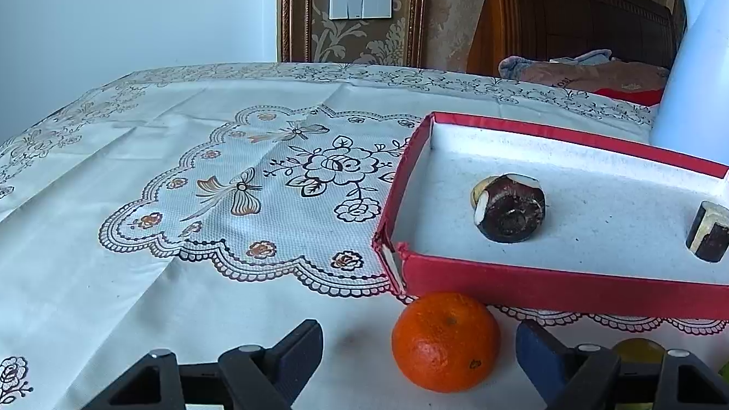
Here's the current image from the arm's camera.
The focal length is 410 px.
Input: Camera-wise, the small orange at pixel (444, 337) or the red-rimmed white tray, which is closer? Return JSON.
Output: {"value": "small orange"}
Input: Compute the depth of the pale blue kettle in camera coordinates. [meters] Return JSON.
Output: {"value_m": 0.362}
Input: Please work out how wide the small orange at pixel (444, 337) is. [meters] Return JSON.
Output: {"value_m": 0.043}
